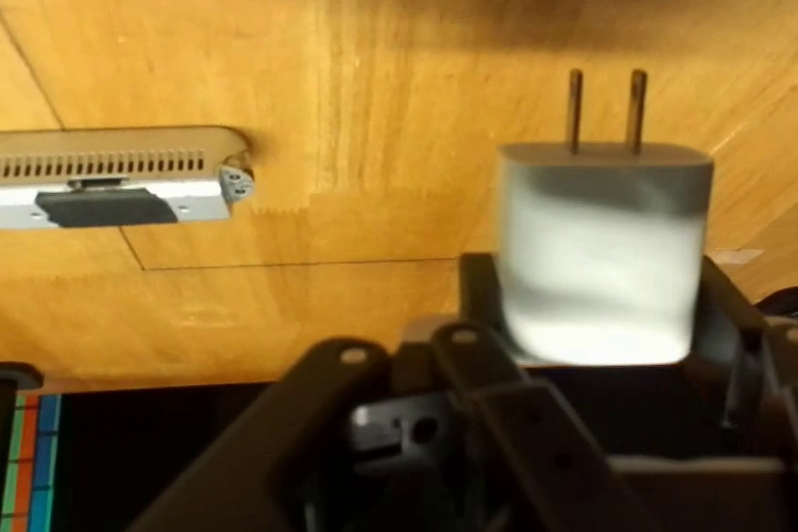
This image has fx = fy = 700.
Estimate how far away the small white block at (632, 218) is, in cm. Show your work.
Actual size ≈ 4.2 cm
Endpoints: (499, 213), (706, 222)
Size in pixels = sqrt((706 - 499)^2 + (222 - 213)^2) = 207 px
Distance from the camera = focal length * actual size / size in pixels = 700 * 4.2 / 207 = 14.2 cm
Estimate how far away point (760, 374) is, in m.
0.123
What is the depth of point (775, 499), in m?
0.088
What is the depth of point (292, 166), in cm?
26.1
